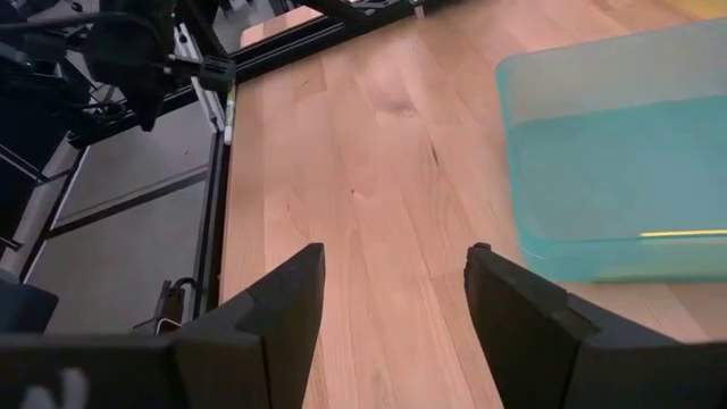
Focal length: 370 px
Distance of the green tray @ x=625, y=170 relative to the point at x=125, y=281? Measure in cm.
179.7 cm.

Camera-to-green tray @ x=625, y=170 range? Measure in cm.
29.1 cm.

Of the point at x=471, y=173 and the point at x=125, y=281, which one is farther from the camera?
The point at x=125, y=281.

